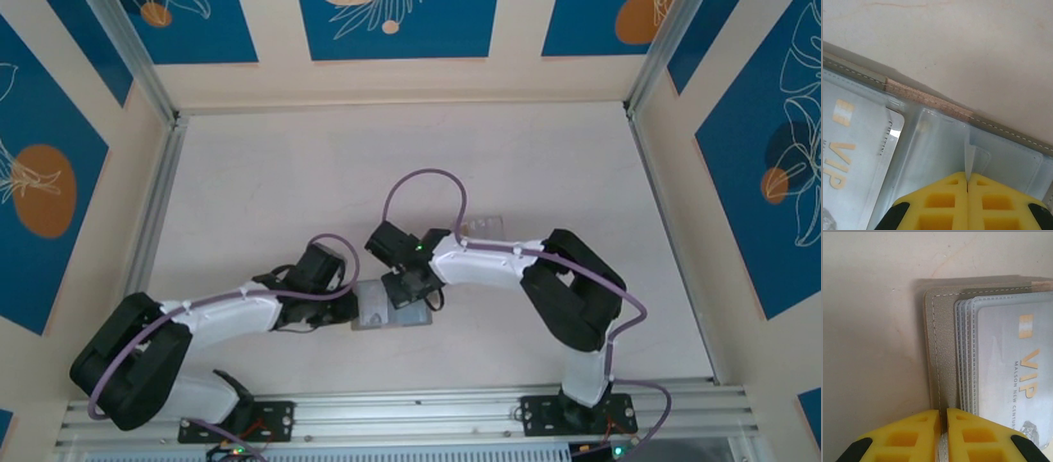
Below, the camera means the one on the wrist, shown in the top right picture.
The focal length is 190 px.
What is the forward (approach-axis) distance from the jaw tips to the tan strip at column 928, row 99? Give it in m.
0.018 metres
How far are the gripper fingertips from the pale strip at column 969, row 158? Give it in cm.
1.2 centimetres
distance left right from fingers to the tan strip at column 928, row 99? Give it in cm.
2.0 centimetres to the left
